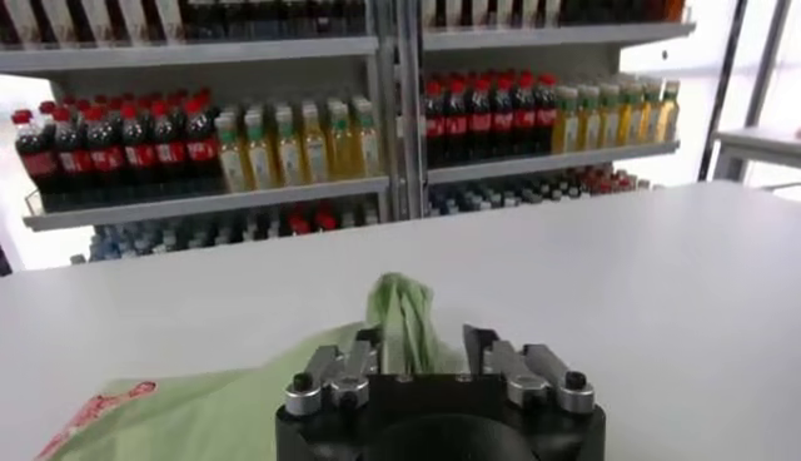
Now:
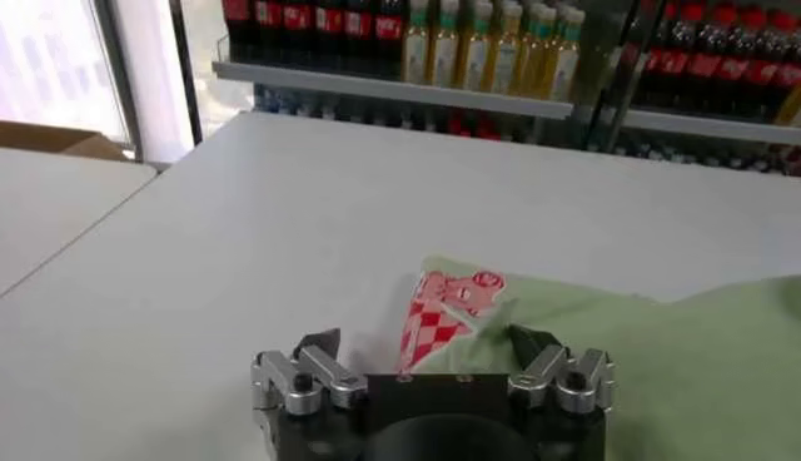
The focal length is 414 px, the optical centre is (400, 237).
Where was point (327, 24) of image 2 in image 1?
[139, 159]
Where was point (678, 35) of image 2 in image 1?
[453, 104]
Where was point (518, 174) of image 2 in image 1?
[273, 269]
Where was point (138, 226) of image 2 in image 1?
out of view
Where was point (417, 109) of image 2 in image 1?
[261, 210]
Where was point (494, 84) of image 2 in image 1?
[313, 176]
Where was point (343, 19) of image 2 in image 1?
[154, 151]
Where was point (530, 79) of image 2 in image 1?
[344, 164]
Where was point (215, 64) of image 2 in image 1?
[27, 219]
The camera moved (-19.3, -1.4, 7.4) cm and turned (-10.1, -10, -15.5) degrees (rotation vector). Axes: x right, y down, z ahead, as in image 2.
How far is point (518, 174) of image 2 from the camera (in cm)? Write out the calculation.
In image 1: (273, 269)
Lens distortion: small
With the camera's turn undone = (273, 269) rotated by (10.1, 10, 15.5) degrees = (353, 172)
Shift in x = 353 - 518 = -165 px
Pixels from centre = 353 - 400 = -47 px
Depth = (focal length * move right - pixels from centre * move ahead) / shift = (414 * (-19.3) - (-47) * 7.4) / (-165) = (-7990.2 - (-347.8)) / (-165) = -7642.4 / (-165) = 46.3 cm
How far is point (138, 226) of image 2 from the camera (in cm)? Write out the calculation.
In image 1: out of view, so can't triangulate
Depth by eye ~ 31.0 cm
